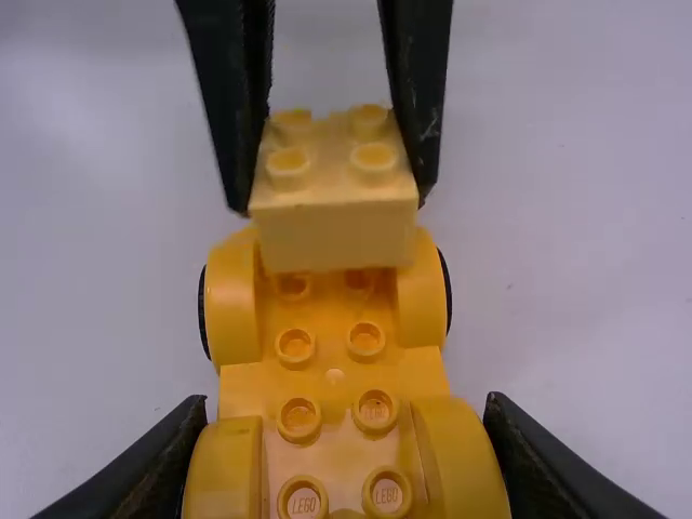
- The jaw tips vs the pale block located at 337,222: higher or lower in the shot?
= lower
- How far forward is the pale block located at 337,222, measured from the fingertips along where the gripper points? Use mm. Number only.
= 9
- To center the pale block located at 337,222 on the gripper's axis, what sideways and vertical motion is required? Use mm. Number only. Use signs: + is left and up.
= (3, 43)
